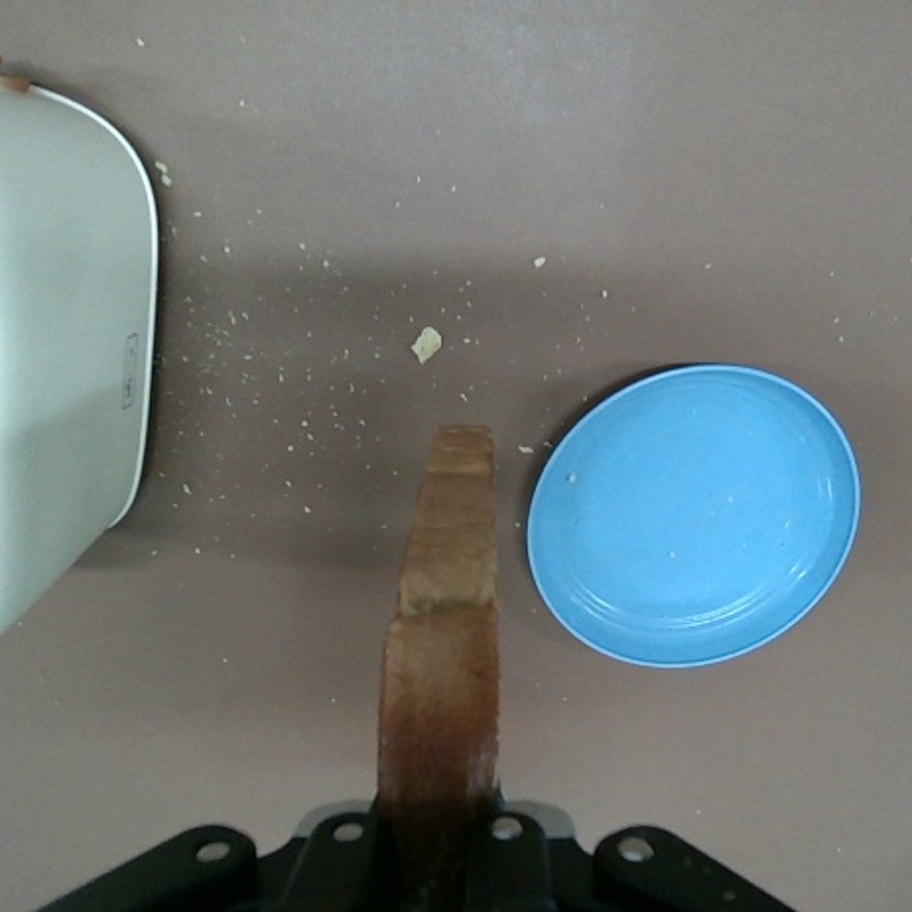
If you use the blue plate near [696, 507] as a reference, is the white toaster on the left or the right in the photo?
left
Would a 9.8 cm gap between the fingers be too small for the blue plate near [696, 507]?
yes
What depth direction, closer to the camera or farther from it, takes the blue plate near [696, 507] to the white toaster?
closer
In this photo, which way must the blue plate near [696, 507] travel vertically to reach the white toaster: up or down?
up
